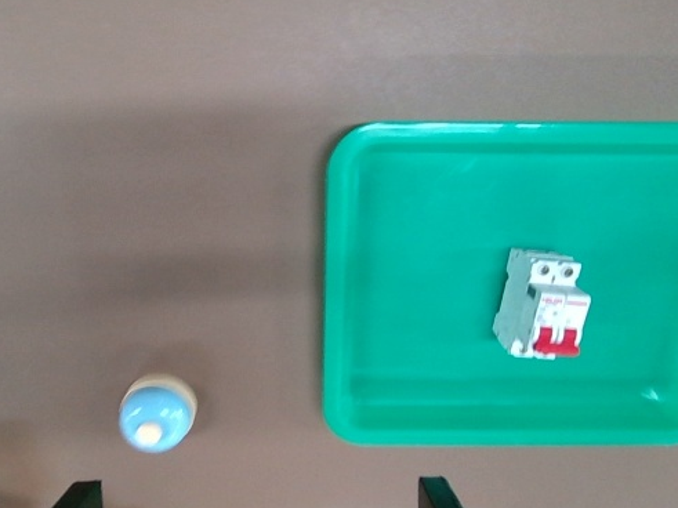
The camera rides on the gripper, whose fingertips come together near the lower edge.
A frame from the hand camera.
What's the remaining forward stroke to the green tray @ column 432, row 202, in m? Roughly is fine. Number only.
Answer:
0.26
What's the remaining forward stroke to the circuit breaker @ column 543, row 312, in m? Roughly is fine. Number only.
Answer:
0.21
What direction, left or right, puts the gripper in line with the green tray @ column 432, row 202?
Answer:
right
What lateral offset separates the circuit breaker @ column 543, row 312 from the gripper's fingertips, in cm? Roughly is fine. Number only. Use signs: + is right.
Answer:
19
